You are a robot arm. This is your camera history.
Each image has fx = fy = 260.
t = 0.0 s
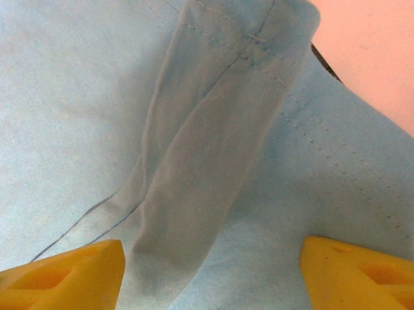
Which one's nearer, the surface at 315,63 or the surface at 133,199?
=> The surface at 315,63.
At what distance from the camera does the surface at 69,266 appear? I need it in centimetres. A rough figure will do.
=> 7 cm.
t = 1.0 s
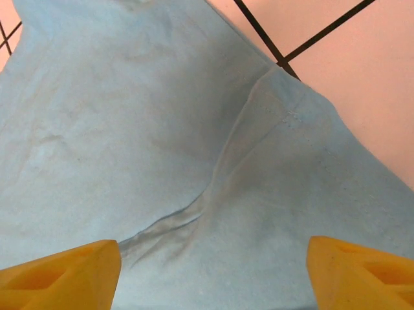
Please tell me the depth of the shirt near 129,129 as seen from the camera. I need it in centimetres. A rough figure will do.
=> 19 cm.
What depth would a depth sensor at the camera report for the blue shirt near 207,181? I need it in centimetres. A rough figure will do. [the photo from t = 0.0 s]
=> 10 cm.
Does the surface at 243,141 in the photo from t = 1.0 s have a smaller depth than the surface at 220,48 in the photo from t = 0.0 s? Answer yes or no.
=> No.
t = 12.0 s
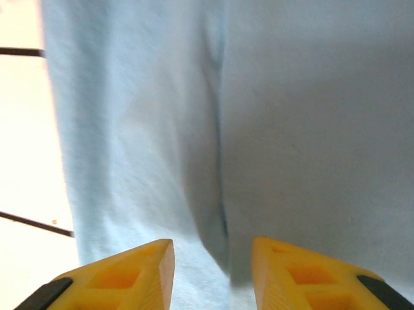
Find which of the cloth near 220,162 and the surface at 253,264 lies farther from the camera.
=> The cloth near 220,162.
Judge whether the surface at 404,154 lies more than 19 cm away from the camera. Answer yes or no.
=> No.
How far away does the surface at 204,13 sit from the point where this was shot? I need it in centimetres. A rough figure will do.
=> 11 cm.
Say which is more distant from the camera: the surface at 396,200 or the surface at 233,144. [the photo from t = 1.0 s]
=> The surface at 233,144.
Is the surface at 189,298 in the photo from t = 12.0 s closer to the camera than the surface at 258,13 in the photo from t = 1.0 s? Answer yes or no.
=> Yes.
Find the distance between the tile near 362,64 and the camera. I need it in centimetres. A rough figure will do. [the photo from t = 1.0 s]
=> 13 cm.
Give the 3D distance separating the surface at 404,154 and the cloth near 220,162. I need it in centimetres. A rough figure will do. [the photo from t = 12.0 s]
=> 7 cm.
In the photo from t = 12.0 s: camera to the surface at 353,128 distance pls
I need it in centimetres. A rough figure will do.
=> 10 cm.
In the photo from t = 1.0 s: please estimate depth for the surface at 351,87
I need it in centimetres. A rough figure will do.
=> 13 cm.
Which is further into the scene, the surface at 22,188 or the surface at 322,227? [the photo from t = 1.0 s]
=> The surface at 22,188.
